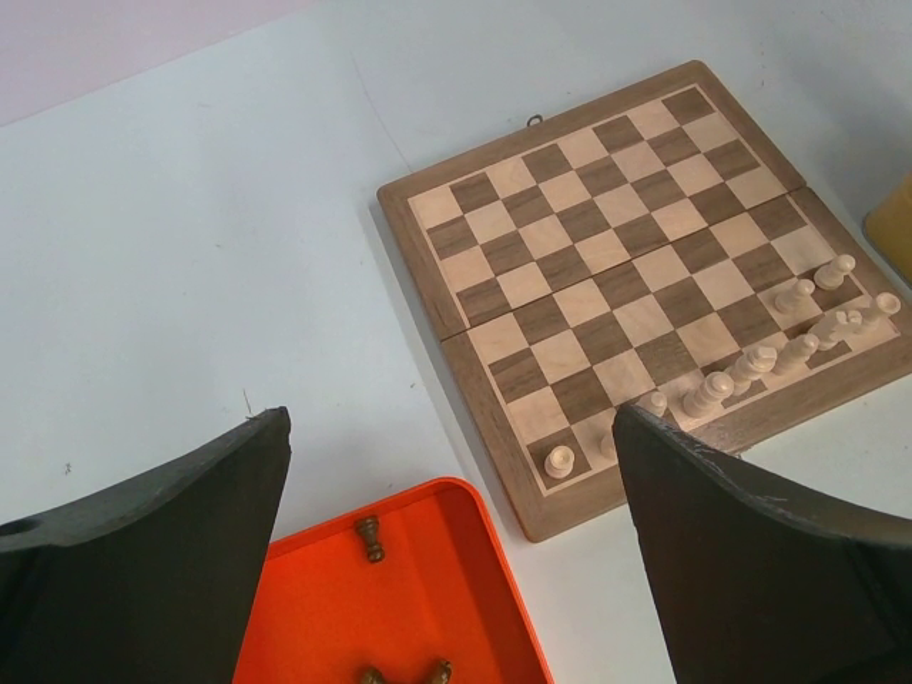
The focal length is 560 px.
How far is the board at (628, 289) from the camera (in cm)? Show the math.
Actual span ≈ 28.4 cm
Edges: (452, 368), (822, 203)
Span in the image = √((822 − 452)² + (368 − 203)²) = 405 px
Depth = focal length × actual span ÷ span in the image = 560 × 28.4 ÷ 405 = 39.3 cm
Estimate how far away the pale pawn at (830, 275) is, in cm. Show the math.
Actual span ≈ 2.7 cm
Edges: (819, 287), (850, 256)
Span in the image = √((850 − 819)² + (287 − 256)²) = 44 px
Depth = focal length × actual span ÷ span in the image = 560 × 2.7 ÷ 44 = 34.4 cm
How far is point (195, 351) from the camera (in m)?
0.424
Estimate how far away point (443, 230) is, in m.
0.414
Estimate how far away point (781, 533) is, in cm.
7.4
